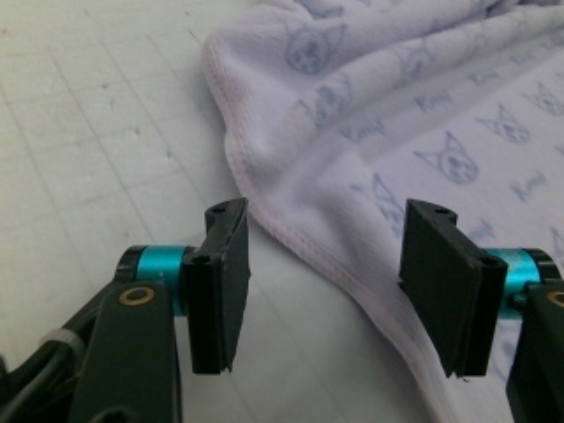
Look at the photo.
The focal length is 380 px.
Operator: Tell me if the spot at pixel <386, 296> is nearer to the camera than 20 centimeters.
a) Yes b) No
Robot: a
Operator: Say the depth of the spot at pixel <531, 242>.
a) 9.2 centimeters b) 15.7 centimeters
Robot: b
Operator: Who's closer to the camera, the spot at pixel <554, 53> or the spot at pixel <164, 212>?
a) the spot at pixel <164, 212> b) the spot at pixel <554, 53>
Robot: a
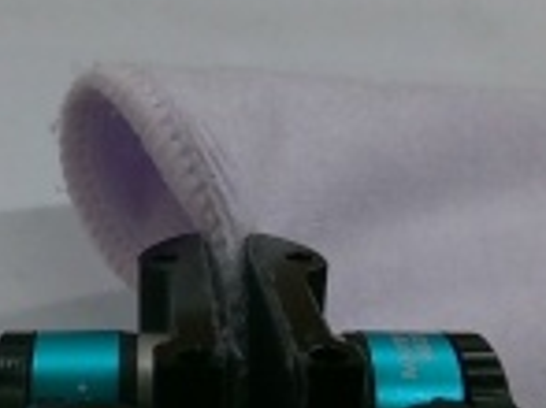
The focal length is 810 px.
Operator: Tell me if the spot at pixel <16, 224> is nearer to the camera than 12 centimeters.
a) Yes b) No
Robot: b
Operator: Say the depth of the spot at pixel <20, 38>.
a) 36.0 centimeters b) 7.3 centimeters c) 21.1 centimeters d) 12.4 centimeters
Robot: c
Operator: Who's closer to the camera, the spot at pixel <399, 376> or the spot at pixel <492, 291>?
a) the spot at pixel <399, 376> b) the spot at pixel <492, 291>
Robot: a
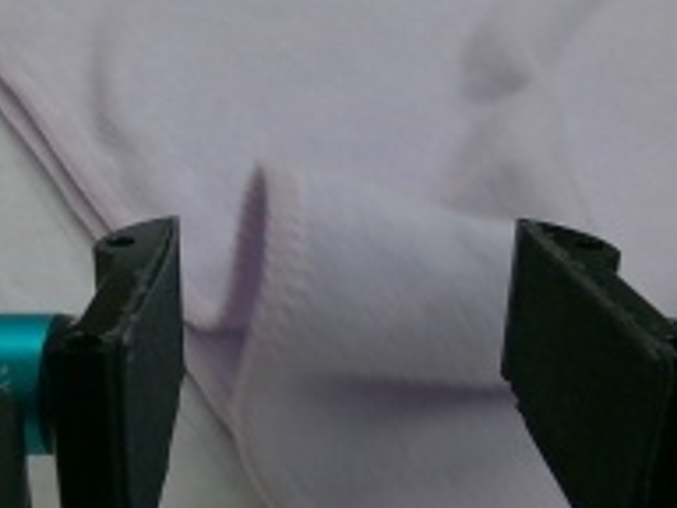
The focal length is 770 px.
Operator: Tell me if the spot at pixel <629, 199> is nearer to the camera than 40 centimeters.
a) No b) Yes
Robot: b
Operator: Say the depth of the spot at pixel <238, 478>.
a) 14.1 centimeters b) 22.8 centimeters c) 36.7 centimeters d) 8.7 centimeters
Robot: a
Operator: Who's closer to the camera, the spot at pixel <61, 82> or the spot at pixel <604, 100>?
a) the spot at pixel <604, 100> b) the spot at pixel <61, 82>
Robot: b
